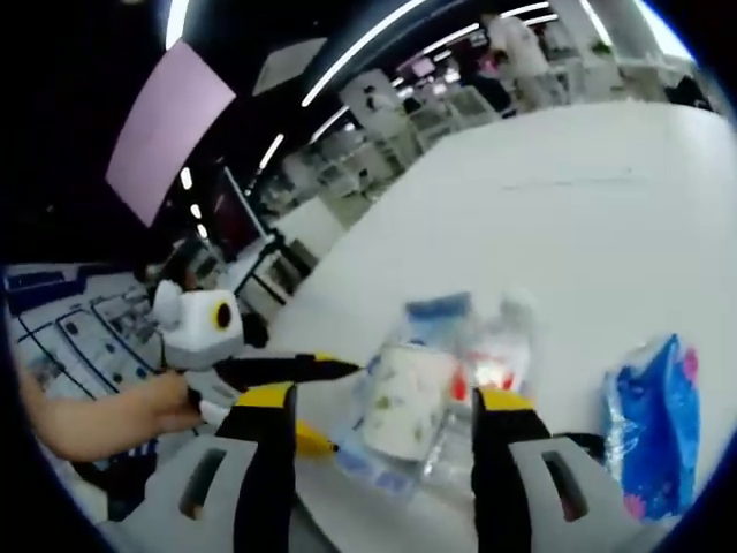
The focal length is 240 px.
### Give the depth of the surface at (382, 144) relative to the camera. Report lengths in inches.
138.3 inches

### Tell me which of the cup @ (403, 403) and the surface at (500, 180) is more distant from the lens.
the surface at (500, 180)

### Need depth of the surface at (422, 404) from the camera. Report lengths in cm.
14.9 centimeters

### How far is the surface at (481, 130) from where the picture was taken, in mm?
747 millimeters

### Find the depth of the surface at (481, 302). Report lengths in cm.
25.9 centimeters

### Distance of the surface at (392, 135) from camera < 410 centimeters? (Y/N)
Y

